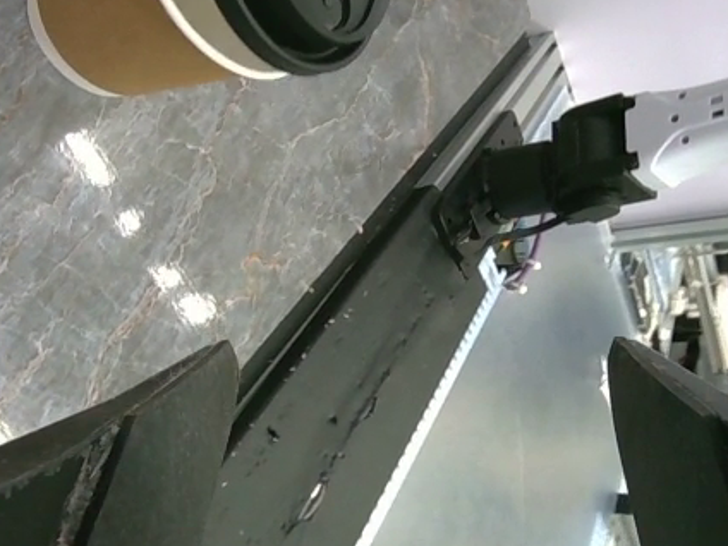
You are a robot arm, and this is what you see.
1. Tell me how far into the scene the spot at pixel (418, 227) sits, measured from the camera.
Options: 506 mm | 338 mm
506 mm
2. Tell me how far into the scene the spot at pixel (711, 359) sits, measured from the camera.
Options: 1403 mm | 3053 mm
1403 mm
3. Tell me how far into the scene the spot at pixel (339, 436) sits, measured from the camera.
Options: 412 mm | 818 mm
412 mm
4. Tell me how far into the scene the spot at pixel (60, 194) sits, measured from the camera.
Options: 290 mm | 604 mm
290 mm
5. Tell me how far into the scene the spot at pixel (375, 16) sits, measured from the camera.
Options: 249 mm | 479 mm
249 mm
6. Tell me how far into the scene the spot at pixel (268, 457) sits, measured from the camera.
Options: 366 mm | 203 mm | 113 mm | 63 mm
366 mm
